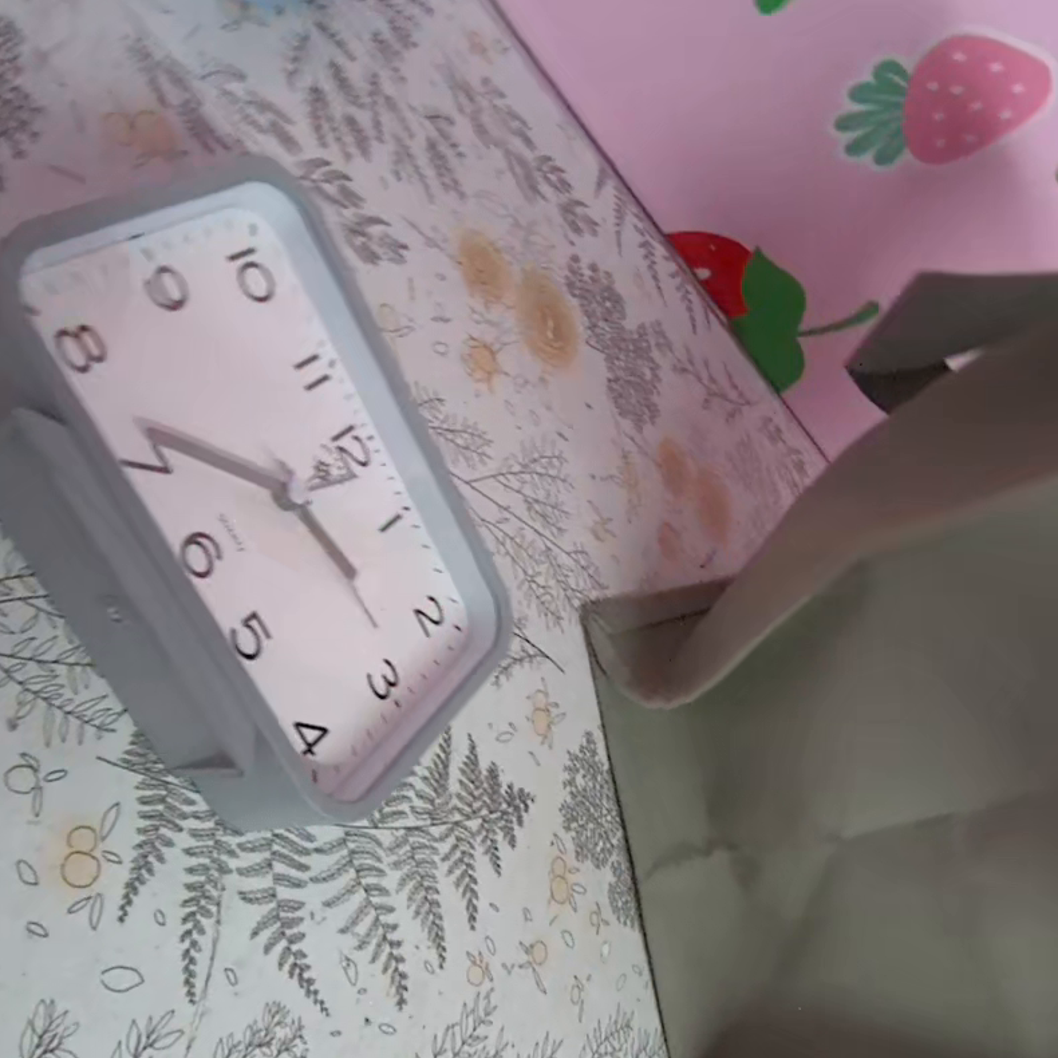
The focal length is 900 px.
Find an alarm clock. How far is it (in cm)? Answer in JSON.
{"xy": [160, 368], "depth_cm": 21.9}
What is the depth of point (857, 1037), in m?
0.339
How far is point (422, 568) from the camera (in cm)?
27.6
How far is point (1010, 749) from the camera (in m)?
0.305
